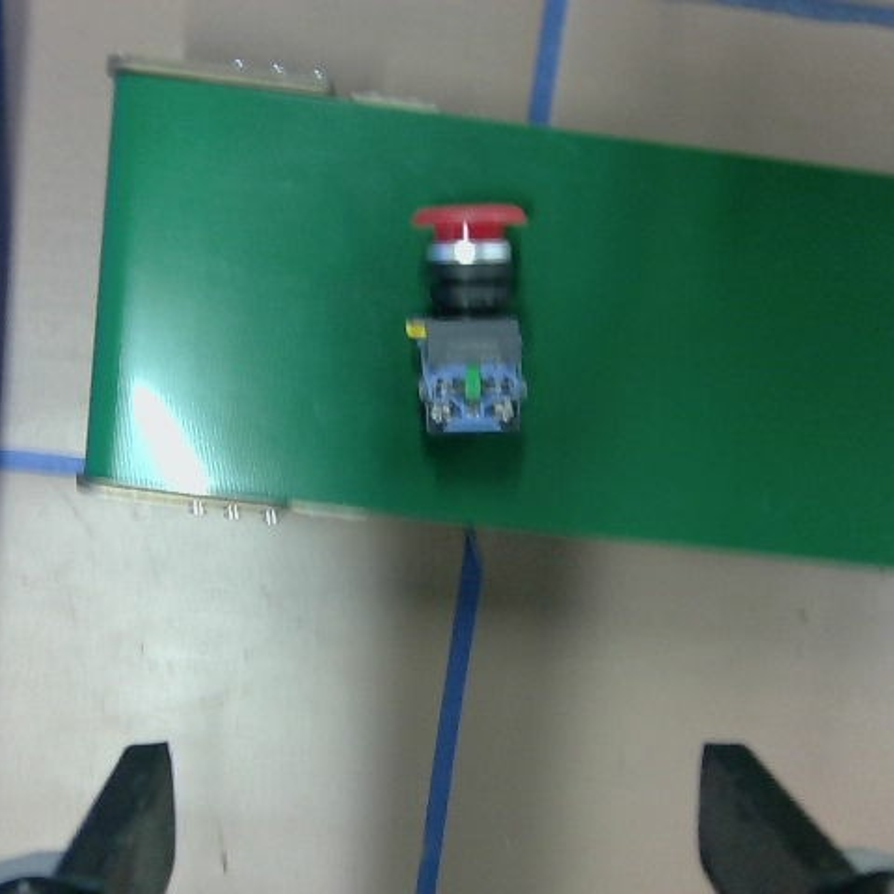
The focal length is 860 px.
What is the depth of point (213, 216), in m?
0.32
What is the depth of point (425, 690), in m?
0.42
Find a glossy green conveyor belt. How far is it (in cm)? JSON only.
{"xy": [747, 325], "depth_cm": 32.7}
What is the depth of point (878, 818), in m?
0.43
